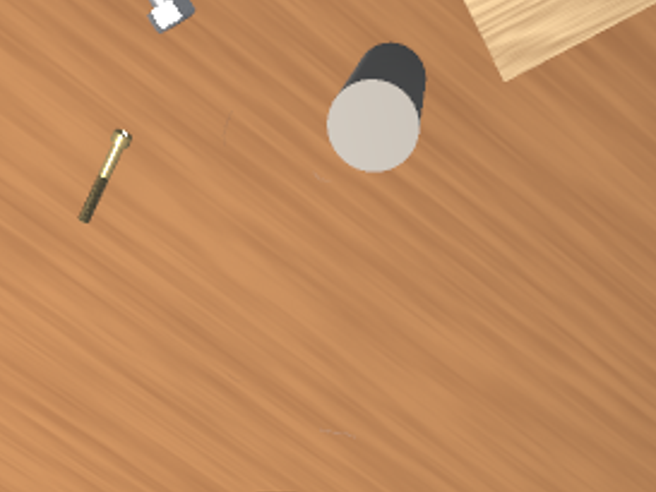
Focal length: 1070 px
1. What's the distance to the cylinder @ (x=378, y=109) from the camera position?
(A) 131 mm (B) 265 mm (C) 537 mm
(B) 265 mm
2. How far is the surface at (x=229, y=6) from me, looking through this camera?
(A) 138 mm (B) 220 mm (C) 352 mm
(C) 352 mm
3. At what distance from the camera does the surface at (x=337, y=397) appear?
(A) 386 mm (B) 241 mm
(A) 386 mm
